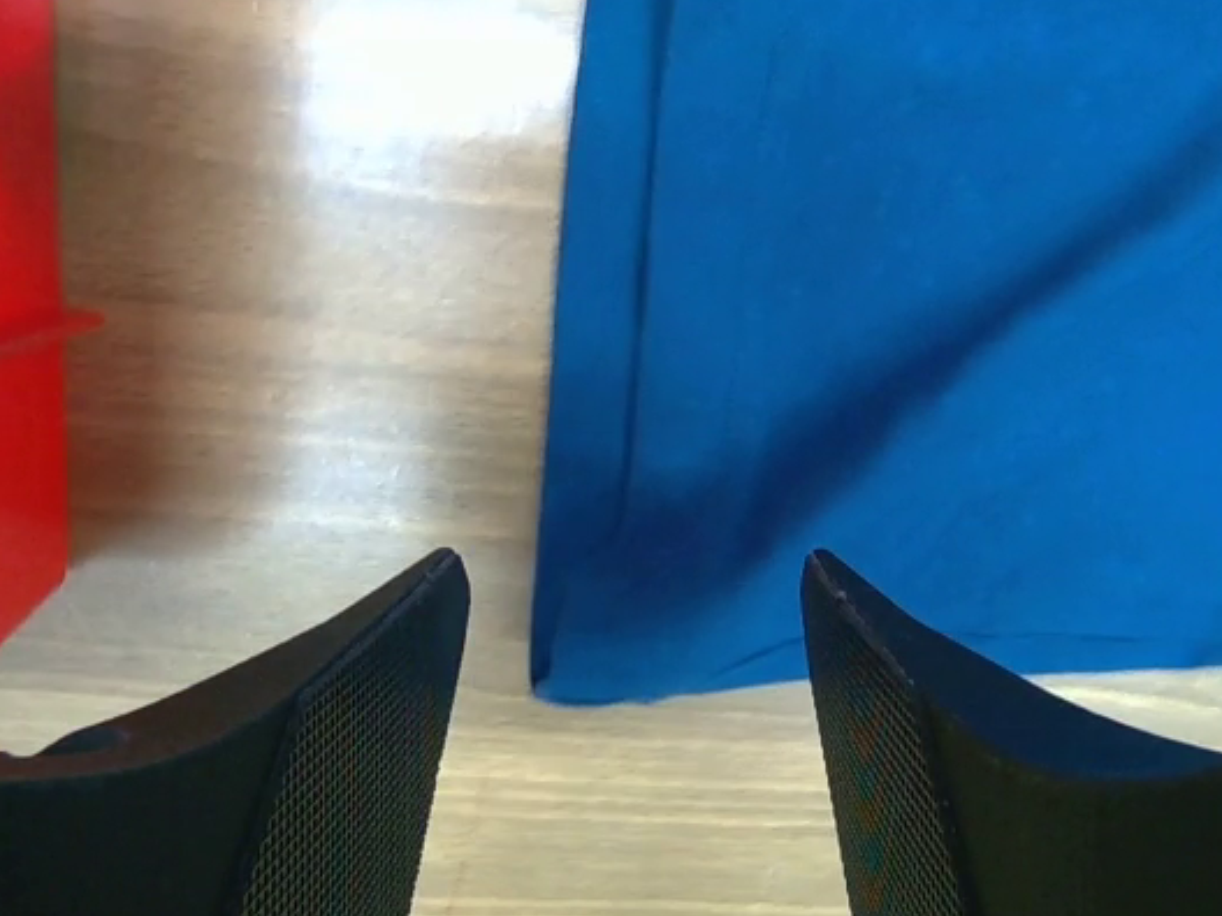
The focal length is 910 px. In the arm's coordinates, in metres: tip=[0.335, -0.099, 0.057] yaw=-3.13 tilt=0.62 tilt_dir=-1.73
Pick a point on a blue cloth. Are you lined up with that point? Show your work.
Blue cloth: pixel (982, 260)
Going straight down, the gripper lands at: (613, 497)
Offset right in the picture ≈ 0.075 m
Offset up in the picture ≈ 0.048 m
Picture right, in the arm's axes = (cos(yaw), sin(yaw)) = (cos(-3.13), sin(-3.13)) = (-1.000, -0.012)
Picture up, in the arm's axes = (-sin(yaw), cos(yaw)) = (0.012, -1.000)
Move = offset right * picture right + offset up * picture up = 0.075 * (-1.000, -0.012) + 0.048 * (0.012, -1.000) = (-0.074, -0.049) m
Goal = tip + move = (0.335, -0.099) + (-0.074, -0.049) = (0.261, -0.148) m
Distance to move = sqrt((-0.074)^2 + (-0.049)^2) = 0.089 m
Lined up (within 0.02 m)? 0.089 >= 0.02, so no
